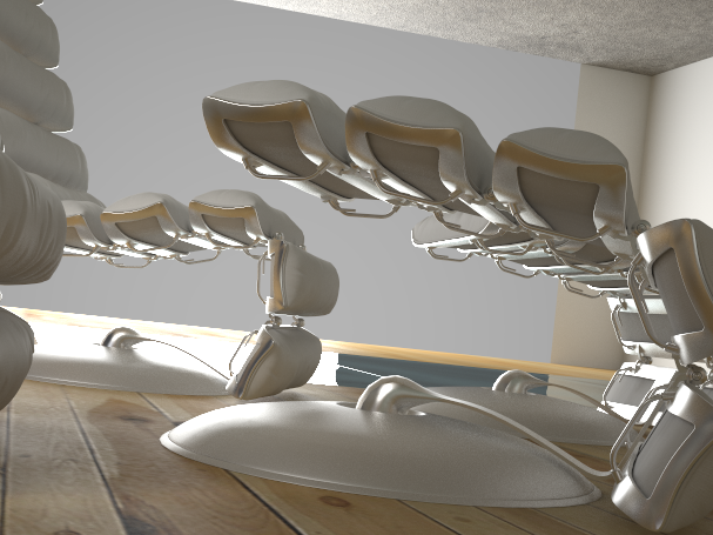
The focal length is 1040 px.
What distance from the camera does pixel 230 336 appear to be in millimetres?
5990

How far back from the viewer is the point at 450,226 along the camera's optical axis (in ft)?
4.92

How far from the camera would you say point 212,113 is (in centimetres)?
112

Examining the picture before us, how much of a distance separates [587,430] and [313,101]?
105 cm

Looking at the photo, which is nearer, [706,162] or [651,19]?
[651,19]

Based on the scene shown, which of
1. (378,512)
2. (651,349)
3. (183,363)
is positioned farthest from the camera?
(651,349)

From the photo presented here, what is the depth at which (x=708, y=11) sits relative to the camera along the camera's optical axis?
711cm

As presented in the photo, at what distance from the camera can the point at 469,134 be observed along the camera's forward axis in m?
1.08

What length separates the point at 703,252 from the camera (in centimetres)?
97

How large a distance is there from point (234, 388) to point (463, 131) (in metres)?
0.91

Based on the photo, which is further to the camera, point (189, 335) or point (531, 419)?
point (189, 335)

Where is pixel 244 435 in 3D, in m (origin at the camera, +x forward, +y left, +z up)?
(1.16, 0.13, -0.19)

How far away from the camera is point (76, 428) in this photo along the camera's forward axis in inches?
50.7

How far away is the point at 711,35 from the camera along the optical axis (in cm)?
764

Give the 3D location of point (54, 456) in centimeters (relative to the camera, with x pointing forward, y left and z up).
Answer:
(105, 31, -20)

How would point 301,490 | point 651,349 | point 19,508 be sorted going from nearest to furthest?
point 19,508
point 301,490
point 651,349

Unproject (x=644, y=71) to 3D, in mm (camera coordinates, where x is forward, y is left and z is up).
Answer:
(8749, -2334, 1597)

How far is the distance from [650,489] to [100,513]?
19.9 inches

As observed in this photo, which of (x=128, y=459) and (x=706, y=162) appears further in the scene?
(x=706, y=162)

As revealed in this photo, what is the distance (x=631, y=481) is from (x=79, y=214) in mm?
1180

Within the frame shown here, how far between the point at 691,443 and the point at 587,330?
788 centimetres

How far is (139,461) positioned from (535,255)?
47.5 inches

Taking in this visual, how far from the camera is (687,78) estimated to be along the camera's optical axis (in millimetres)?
8429
